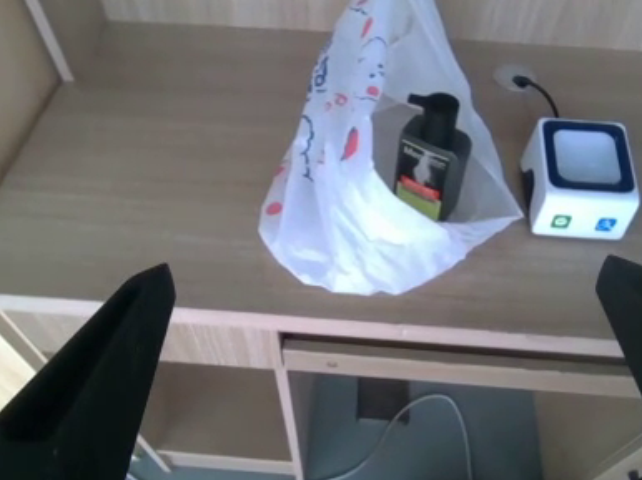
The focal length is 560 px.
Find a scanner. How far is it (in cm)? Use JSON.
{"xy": [582, 176], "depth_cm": 54.6}
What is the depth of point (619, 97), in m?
0.72
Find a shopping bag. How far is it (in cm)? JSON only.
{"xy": [350, 193], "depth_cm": 45.1}
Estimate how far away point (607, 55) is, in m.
0.77
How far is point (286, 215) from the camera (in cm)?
51.7
